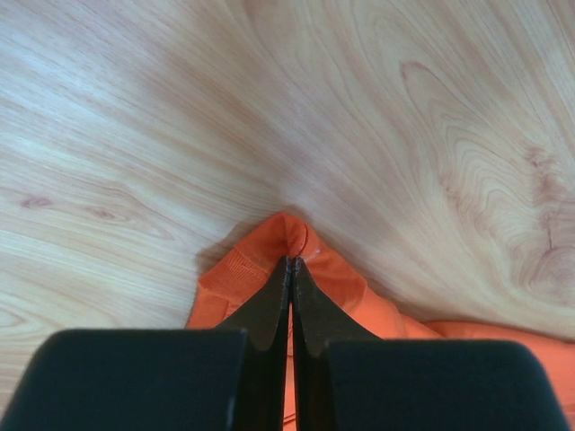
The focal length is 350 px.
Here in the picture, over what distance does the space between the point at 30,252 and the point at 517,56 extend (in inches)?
7.98

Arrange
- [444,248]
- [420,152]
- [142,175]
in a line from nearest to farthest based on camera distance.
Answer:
[142,175] → [420,152] → [444,248]

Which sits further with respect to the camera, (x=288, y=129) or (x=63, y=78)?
(x=288, y=129)

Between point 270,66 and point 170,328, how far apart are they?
0.459ft

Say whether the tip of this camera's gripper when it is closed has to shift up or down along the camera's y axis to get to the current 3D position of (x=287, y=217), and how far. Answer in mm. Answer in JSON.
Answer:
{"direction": "up", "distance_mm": 21}

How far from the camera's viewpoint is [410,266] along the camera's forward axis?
192mm

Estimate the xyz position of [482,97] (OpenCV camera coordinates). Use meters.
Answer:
(0.076, -0.049, 0.140)

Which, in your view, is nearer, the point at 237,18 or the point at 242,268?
the point at 237,18

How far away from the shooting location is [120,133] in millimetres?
116

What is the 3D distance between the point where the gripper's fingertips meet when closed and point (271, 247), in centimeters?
1.2

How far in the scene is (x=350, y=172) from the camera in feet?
0.481

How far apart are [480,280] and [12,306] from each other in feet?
0.807

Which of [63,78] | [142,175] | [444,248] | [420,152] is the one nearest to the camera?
[63,78]

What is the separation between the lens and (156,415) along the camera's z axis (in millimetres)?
29

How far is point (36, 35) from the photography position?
9.5 cm

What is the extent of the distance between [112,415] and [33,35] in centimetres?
11.0

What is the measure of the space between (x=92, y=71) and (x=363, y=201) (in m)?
0.112

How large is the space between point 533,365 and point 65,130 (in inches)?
5.15

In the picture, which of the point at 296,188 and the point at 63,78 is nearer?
the point at 63,78

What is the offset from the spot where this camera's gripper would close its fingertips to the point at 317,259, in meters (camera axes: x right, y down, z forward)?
(0.012, -0.001, 0.014)

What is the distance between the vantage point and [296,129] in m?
0.130

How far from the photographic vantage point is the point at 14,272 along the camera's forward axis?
137mm

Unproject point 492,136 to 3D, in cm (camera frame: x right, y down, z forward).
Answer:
(8.7, -3.6, 15.2)

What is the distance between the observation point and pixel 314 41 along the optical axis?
4.45 inches

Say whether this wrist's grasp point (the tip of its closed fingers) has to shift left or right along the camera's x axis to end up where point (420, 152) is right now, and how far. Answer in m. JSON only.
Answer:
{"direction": "right", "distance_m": 0.055}

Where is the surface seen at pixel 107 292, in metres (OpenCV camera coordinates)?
(-0.083, 0.033, 0.154)

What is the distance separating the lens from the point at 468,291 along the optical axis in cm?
22.1
